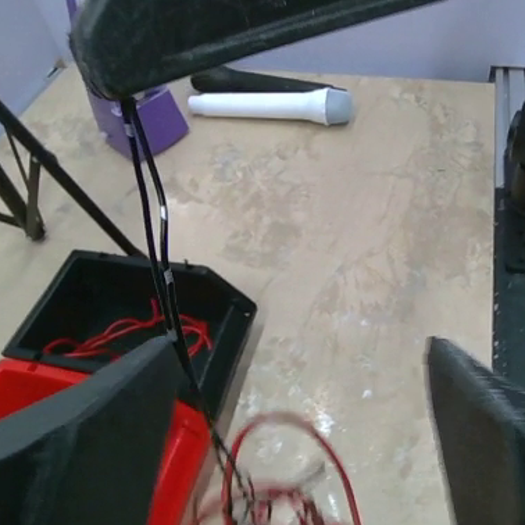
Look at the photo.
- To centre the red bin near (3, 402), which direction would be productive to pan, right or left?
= left
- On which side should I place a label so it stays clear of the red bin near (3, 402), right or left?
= right
